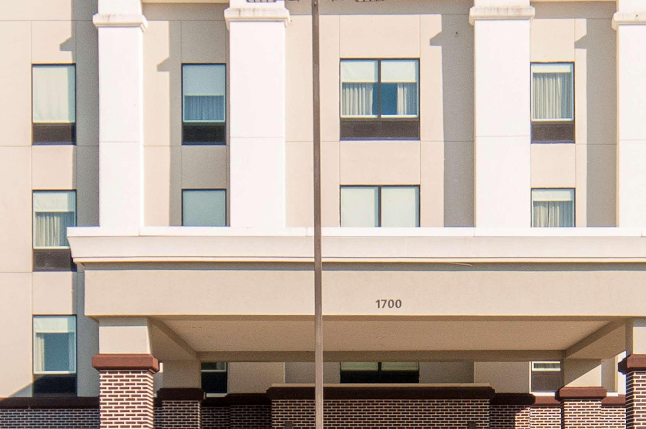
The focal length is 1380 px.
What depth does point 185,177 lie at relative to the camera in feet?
127

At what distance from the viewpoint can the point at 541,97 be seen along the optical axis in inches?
1518

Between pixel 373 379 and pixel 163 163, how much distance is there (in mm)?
8404

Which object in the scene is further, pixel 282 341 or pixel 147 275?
pixel 282 341

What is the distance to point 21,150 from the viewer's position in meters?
39.3

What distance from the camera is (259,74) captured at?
124ft

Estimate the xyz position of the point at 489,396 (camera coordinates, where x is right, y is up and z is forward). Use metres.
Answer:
(4.51, -4.93, 37.24)

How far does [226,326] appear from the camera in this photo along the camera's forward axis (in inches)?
1239

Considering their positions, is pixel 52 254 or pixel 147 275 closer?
pixel 147 275

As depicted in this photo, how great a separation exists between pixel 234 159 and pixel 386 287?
9536mm

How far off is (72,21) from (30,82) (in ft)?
6.78

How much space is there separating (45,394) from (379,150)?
37.9 feet

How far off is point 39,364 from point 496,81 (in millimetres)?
14943

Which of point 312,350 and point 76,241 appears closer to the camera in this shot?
point 76,241

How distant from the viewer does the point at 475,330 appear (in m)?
32.4

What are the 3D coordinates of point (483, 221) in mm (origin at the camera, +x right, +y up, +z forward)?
(4274, -176, 36845)

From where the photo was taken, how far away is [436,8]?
38.4 metres

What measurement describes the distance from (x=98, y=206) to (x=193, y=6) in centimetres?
619

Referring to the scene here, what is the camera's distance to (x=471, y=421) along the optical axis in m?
37.1

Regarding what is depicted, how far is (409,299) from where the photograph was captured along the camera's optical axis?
29.2 meters

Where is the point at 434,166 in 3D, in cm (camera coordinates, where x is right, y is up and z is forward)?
(306, 133, 3809)
